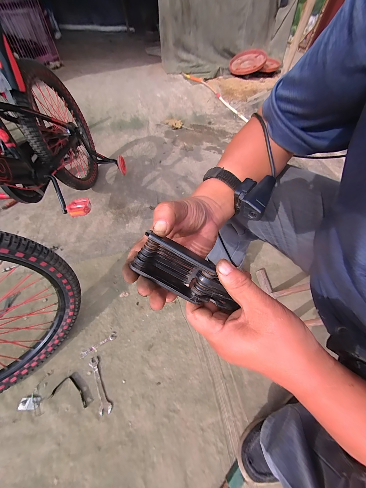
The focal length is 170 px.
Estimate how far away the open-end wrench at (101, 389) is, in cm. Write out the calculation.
Opposite edges: (95, 356), (108, 415)
Actual span across the view ≈ 18.3 cm
Span in the image = √((108 - 95)² + (415 - 356)²) = 60 px
Distance = focal length × actual span / span in the image = 170 × 18.3 / 60 = 51.9 cm
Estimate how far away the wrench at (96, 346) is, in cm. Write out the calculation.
Opposite edges: (80, 357), (116, 334)
Actual span across the view ≈ 14.6 cm
Span in the image = √((116 - 80)² + (357 - 334)²) = 43 px
Distance = focal length × actual span / span in the image = 170 × 14.6 / 43 = 57.7 cm
